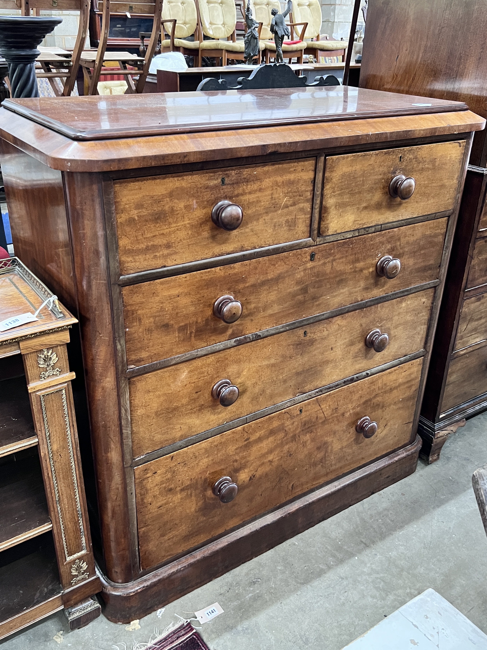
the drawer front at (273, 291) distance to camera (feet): 7.5
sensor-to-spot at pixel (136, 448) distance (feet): 7.3
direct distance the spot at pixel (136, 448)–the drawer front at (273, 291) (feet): 1.8
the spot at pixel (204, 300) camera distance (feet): 7.2
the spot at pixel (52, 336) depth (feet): 6.8
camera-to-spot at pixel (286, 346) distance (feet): 7.8
